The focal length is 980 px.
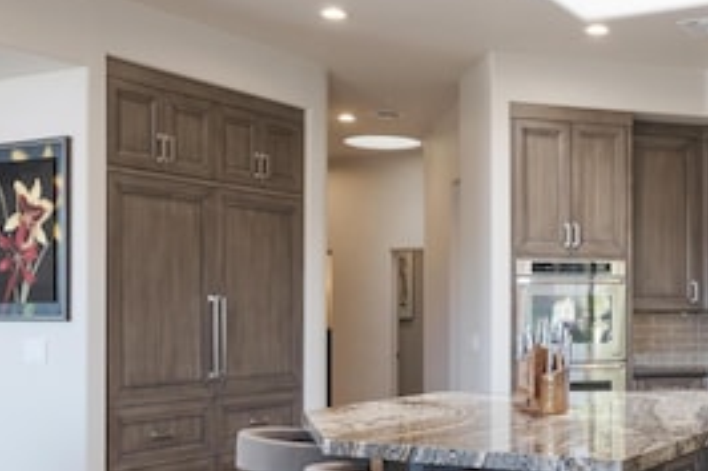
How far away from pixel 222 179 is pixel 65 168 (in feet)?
2.92

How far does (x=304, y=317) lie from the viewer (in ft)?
20.4

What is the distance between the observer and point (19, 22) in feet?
16.1

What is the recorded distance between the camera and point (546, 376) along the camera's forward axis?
345 cm

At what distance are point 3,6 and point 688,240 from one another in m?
4.17

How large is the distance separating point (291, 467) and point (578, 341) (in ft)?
10.0

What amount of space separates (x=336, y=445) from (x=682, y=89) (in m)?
4.34

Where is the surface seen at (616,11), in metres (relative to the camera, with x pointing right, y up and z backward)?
(1.40, 1.19, -5.18)

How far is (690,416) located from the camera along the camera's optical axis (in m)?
3.19

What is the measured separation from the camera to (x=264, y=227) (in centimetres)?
605

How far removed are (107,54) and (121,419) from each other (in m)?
1.81

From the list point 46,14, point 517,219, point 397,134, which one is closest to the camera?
point 46,14

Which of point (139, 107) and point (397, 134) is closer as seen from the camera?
point (139, 107)

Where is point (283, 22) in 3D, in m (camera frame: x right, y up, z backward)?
(-0.35, 1.14, -5.63)

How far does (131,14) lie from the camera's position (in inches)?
212

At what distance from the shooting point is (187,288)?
219 inches

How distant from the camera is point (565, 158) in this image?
6021 millimetres

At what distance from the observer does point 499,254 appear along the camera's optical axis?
5.88 meters

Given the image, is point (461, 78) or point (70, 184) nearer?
point (70, 184)

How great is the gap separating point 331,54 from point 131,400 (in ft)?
7.87

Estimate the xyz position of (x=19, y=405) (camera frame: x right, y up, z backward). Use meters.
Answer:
(-1.66, -0.88, -5.33)

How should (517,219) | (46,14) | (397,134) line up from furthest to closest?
1. (397,134)
2. (517,219)
3. (46,14)
